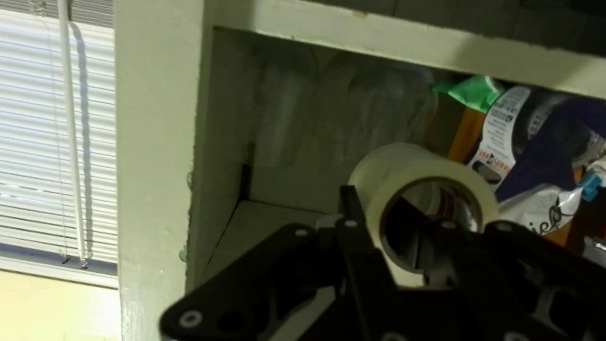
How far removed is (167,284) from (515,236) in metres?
0.206

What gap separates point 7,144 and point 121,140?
0.496 m

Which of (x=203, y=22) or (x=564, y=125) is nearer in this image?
(x=203, y=22)

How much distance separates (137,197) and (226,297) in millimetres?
146

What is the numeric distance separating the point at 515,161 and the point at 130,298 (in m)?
0.275

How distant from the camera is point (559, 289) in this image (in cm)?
9.8

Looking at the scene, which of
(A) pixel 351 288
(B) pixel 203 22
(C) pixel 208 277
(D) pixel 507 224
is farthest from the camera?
(C) pixel 208 277

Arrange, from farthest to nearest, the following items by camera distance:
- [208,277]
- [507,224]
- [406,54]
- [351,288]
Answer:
[208,277]
[406,54]
[507,224]
[351,288]

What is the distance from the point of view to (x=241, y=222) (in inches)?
19.32

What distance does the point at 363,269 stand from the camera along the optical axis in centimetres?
9.4

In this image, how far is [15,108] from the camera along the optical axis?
0.518 m

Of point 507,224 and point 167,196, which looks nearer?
point 507,224

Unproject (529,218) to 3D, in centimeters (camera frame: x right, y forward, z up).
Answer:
(19.7, 30.6, -4.1)

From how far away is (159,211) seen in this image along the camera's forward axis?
213mm

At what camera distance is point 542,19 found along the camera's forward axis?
1.483 ft

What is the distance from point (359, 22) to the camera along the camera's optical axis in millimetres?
191

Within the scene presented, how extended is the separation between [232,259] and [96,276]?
1.202 feet

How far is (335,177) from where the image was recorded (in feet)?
1.734

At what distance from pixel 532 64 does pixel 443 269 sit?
0.163 metres

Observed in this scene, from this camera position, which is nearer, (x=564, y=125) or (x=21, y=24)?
(x=564, y=125)

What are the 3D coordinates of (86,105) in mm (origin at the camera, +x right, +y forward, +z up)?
(-322, 512, 97)

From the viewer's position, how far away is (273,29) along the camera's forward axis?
194 millimetres

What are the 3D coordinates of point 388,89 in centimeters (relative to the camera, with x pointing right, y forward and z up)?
(8.0, 33.6, 7.9)
